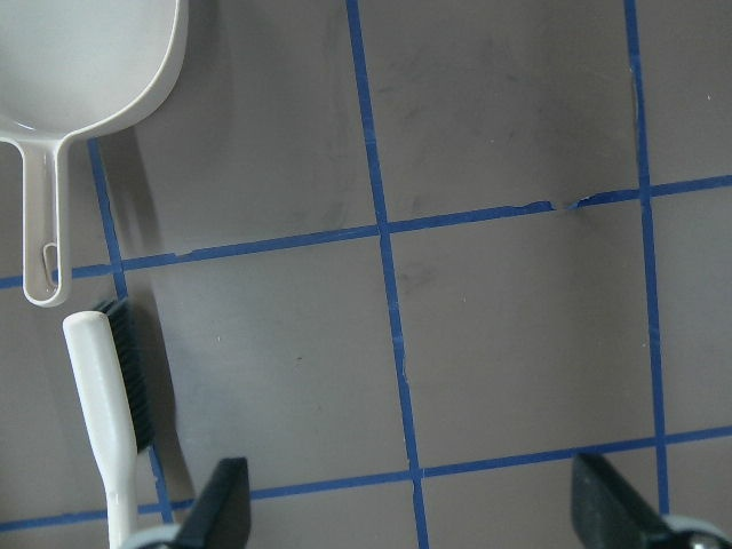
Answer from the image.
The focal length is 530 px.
- fingertips to the handle at x=47, y=257: Left 27 cm, then up 5 cm, then forward 27 cm
- the brush at x=100, y=336 offset from the fingertips along pointing direction: 28 cm
- hand lateral shift for the brush at x=100, y=336: Left 23 cm
